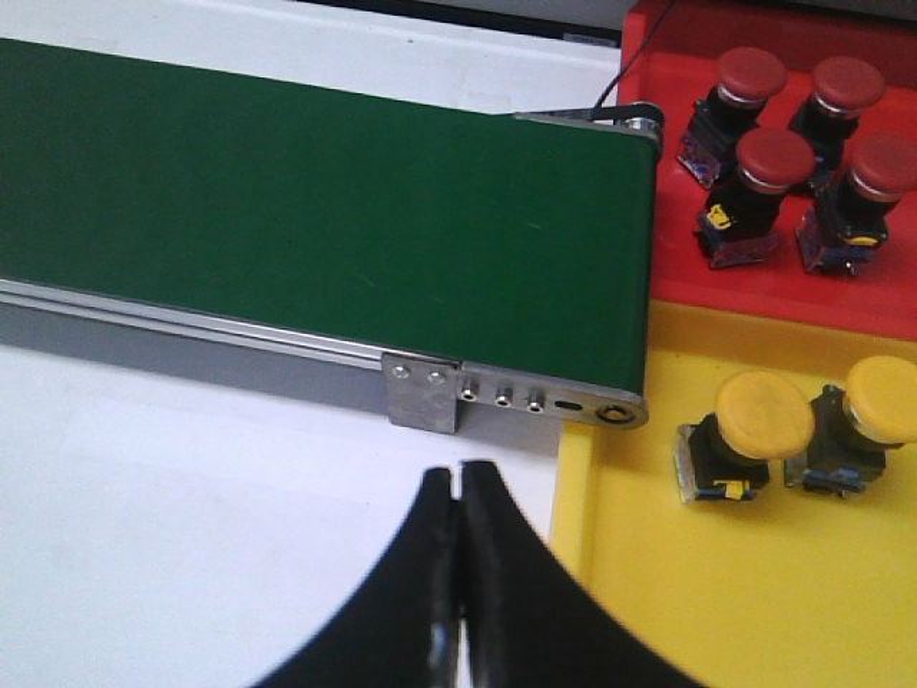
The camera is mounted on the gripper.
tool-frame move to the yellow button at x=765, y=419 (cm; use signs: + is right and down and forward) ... [11.7, 5.9, 14.9]
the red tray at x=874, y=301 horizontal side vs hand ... right
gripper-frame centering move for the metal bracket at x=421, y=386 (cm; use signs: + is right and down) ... [-1.9, 6.3]
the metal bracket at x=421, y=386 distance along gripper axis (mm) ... 186
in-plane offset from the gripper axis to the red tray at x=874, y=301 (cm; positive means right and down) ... [23.0, 5.5]
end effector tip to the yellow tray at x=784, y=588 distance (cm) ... 26.0
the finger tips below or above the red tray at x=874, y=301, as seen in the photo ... below
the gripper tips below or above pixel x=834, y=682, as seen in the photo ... above
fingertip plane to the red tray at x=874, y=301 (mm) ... 282
